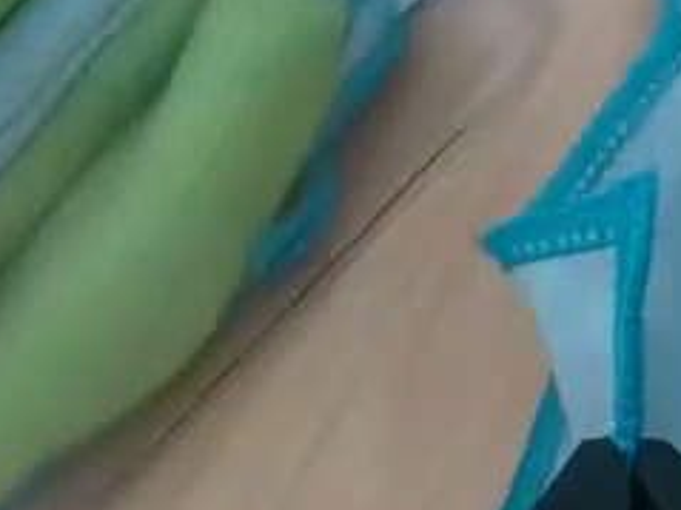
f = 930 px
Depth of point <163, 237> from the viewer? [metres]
Looking through the camera, point <163, 237> is about 0.212 metres away.
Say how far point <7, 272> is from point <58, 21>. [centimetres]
From point <7, 272> to point <58, 21> it is 5.5 centimetres.
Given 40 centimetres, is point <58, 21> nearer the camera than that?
yes
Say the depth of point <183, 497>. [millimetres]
The range from the camera to point <183, 497> is 221 millimetres.
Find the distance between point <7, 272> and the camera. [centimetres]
From the lens, point <7, 272> is about 22.2 centimetres away.
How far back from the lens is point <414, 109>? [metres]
Seen from the camera, point <414, 109> lies at a depth of 0.237 metres.
